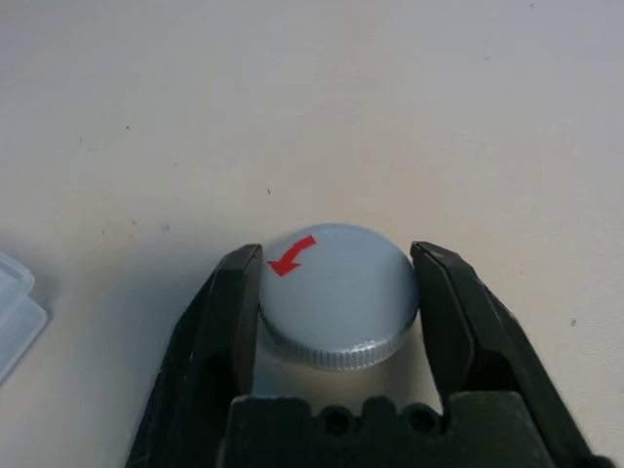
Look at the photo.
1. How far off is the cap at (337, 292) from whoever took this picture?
Depth: 0.110 metres.
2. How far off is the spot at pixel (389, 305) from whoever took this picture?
Depth: 0.109 metres.
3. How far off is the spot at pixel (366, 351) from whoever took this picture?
Depth: 0.103 metres.
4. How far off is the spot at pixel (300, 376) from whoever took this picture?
Depth: 0.122 metres.
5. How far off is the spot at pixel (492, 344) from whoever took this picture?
Depth: 0.076 metres.
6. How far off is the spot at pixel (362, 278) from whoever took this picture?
Depth: 0.112 metres.
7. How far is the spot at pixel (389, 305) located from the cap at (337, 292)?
Roughly 0.015 metres in a straight line.
